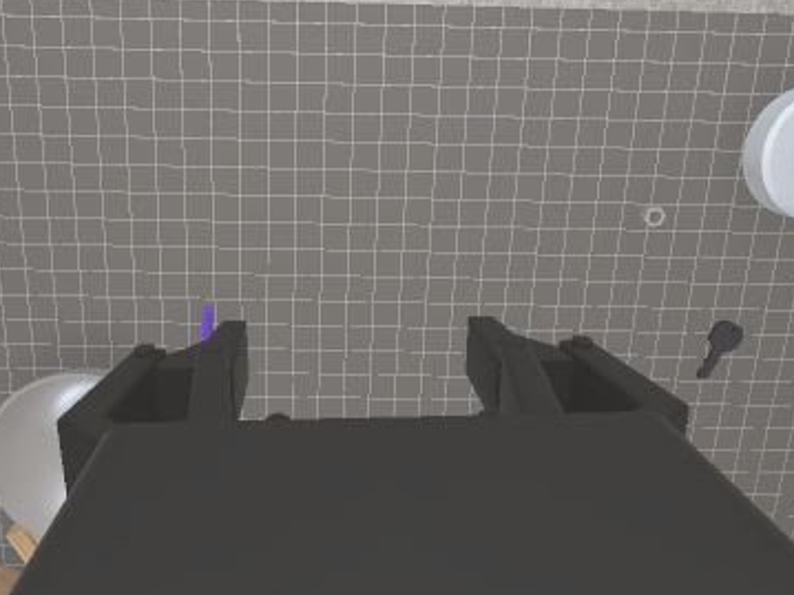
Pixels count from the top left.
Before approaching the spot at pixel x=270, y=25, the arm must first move 39 millimeters left and 105 millimeters up.
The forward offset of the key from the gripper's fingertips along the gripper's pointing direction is 229 millimeters.
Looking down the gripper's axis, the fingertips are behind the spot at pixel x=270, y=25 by 241 millimeters.
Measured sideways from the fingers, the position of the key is 277 millimeters right.
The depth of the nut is 386 millimeters.
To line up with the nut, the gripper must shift right.
